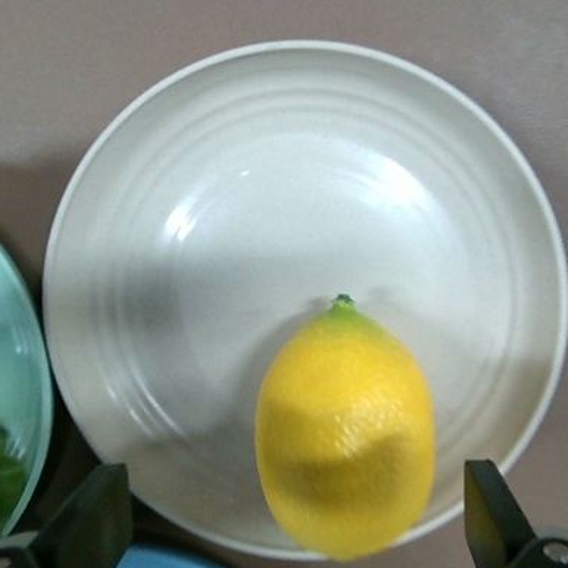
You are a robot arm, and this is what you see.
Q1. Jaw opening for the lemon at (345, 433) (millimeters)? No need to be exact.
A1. Approximately 68 mm

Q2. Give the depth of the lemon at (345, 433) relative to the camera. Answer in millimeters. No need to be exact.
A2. Approximately 173 mm

